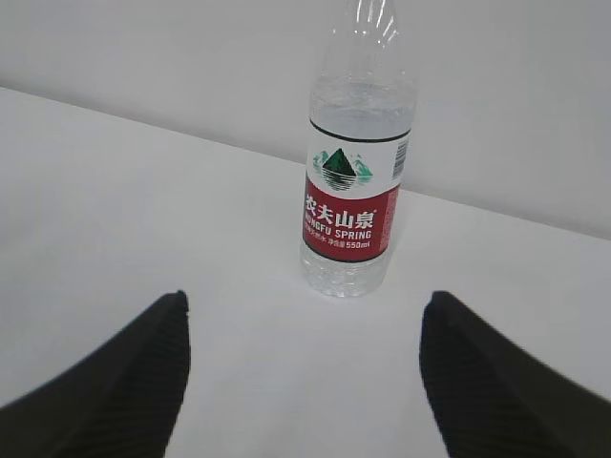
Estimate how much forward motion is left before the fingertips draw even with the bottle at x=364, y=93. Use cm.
16.8
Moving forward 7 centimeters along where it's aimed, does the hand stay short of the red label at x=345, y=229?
yes
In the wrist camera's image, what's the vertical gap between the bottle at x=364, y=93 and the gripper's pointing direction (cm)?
2.5 up
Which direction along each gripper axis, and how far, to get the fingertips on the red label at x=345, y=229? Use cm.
3.0 right, 6.1 down and 16.8 forward
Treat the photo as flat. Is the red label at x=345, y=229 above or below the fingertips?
above
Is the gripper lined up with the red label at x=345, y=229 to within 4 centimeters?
no
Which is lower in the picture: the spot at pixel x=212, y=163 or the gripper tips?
the gripper tips
